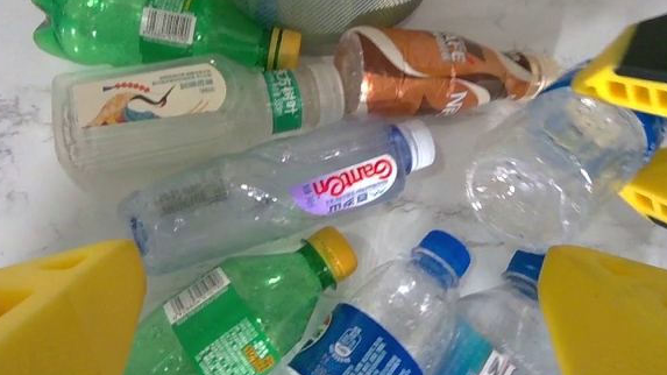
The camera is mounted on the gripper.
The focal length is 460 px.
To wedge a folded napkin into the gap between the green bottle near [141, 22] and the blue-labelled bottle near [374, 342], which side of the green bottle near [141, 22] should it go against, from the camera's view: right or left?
Right.

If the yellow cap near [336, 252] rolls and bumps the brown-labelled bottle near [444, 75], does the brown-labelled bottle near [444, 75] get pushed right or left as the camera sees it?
Right.

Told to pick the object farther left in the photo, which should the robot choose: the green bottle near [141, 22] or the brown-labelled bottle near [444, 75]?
The green bottle.

